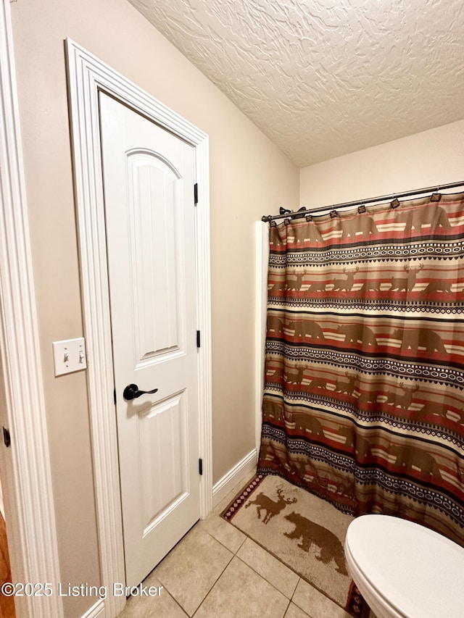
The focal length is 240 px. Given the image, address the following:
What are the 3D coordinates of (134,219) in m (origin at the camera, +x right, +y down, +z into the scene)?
(-0.40, -0.37, 0.99)

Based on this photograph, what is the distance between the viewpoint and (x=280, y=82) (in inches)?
49.3

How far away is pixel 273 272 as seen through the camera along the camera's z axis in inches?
68.1

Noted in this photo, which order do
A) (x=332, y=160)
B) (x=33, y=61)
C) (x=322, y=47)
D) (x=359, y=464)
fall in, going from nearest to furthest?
(x=33, y=61) → (x=322, y=47) → (x=359, y=464) → (x=332, y=160)

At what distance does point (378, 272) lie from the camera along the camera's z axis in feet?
4.39

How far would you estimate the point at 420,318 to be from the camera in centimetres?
123

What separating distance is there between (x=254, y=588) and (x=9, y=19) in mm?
2213

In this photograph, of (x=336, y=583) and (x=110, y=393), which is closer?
(x=110, y=393)

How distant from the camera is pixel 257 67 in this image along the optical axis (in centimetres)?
117

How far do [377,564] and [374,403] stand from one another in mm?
719

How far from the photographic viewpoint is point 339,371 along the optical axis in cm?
150

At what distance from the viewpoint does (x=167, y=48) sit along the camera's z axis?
1063mm

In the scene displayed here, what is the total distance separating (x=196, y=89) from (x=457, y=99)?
1475mm

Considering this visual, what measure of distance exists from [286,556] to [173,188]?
191cm

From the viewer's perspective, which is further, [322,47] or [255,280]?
[255,280]

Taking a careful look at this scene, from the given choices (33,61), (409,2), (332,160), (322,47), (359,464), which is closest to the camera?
(33,61)

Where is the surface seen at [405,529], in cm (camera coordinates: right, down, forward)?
(69, 88, 95)

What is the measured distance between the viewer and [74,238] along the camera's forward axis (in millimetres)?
822

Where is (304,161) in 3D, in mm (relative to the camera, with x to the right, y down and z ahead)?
(617, -1258, 2047)

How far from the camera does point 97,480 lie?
0.90 meters

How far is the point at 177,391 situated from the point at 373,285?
1222mm

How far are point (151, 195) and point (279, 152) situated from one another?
1.30 meters

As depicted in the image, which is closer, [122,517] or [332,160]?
[122,517]
